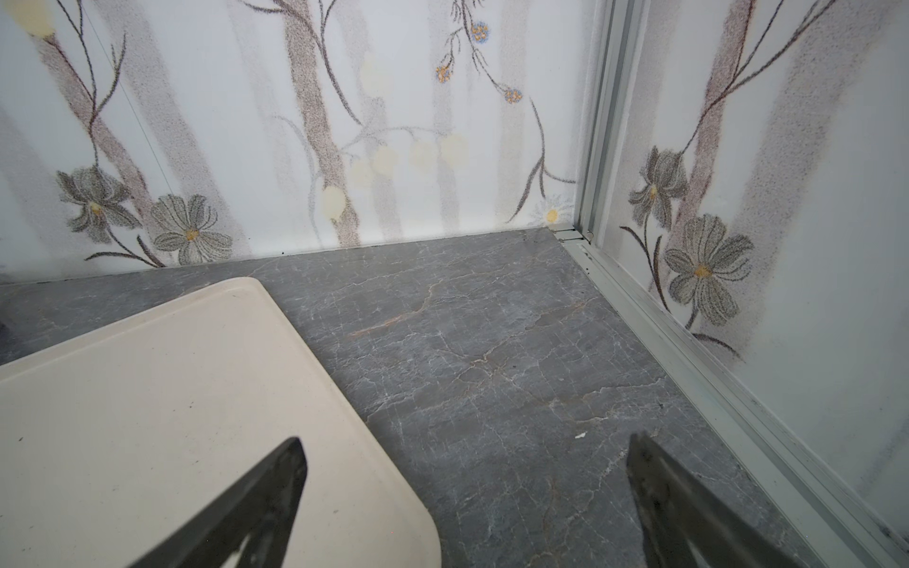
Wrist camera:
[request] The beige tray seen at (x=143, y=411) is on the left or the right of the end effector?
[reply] left
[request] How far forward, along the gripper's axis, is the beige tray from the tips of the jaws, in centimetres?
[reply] 12.1 centimeters
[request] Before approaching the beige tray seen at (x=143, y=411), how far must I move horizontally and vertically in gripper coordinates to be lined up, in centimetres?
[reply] left by 25.9 centimeters, down by 12.0 centimeters
